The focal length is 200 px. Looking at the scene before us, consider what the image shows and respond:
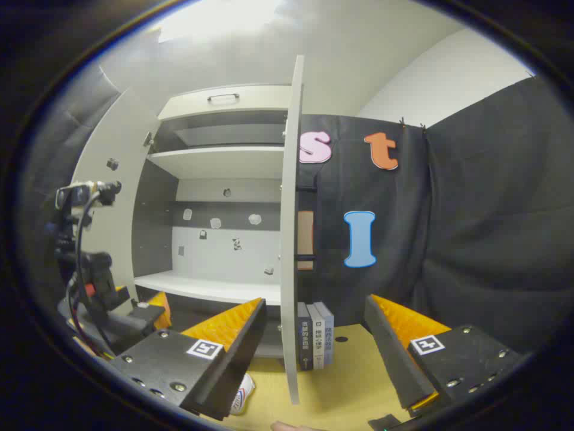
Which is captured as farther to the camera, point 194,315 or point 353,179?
point 353,179

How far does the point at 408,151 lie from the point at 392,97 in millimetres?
1051

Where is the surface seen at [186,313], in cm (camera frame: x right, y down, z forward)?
(-44.2, 45.6, 63.7)

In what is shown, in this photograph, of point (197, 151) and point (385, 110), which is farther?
point (385, 110)

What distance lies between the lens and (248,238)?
75.7 centimetres

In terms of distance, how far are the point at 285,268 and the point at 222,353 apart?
0.447 feet

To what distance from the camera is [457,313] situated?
20.36 inches

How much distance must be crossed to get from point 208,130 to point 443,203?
1.188m

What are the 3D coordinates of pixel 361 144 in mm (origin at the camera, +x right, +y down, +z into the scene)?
(411, -464, 968)

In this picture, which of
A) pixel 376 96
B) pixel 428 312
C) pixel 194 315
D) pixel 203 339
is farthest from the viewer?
pixel 376 96

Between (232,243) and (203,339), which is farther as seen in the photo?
(232,243)

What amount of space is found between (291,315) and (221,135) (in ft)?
2.481

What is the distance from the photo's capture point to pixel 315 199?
94.2 centimetres

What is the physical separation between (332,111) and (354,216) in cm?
211.9

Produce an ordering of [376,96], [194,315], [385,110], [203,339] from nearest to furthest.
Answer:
[203,339] → [194,315] → [385,110] → [376,96]

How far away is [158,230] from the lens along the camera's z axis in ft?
2.066

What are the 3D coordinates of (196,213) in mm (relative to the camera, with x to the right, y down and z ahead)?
(-390, -12, 761)

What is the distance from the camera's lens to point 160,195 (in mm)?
638

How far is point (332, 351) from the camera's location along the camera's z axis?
1.629ft

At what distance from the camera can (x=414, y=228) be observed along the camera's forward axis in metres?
0.863

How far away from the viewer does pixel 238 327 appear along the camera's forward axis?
0.100m

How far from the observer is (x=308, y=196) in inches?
36.90

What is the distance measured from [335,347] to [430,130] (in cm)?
149.4
